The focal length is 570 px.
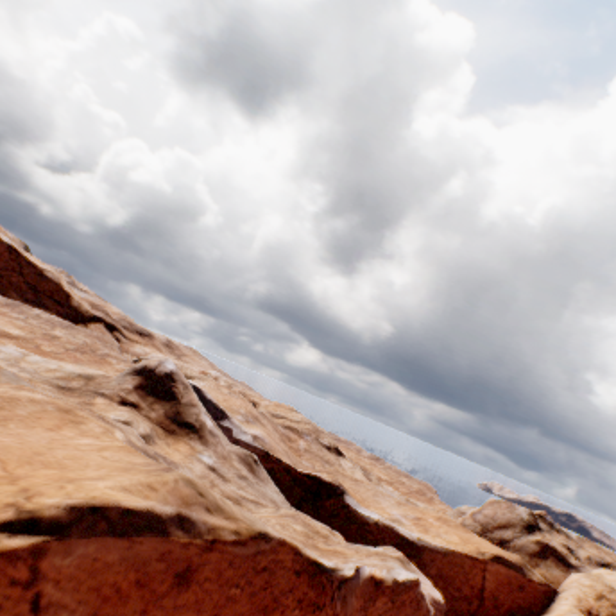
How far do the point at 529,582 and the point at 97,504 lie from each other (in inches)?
1332

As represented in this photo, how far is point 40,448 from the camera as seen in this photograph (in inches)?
382

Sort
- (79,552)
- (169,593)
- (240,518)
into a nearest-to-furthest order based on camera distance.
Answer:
(79,552), (169,593), (240,518)

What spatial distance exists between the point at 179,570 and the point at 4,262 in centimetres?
4708

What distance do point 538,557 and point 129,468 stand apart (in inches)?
1847

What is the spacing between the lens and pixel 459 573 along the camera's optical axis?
31.6 metres

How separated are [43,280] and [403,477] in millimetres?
46009

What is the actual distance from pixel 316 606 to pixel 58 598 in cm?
643

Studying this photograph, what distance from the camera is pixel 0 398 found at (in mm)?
11660

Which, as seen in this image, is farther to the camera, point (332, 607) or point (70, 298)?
point (70, 298)

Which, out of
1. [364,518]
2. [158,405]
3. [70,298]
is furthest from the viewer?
[70,298]

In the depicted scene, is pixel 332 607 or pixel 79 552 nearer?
pixel 79 552

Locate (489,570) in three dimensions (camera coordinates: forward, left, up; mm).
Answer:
(32422, -10633, -15551)

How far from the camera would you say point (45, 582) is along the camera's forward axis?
6.71m

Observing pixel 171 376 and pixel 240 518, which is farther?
pixel 171 376

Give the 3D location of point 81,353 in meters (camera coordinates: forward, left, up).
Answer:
(31.45, 12.81, -2.74)

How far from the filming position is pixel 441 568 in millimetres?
31138

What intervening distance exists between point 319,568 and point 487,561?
25.0 m

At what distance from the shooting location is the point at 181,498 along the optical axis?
30.6ft

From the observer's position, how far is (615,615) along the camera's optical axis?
1307 inches

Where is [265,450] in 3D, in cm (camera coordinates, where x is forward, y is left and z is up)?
(3303, 255, -862)

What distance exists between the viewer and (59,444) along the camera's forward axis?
1018cm

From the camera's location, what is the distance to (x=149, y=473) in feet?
31.5
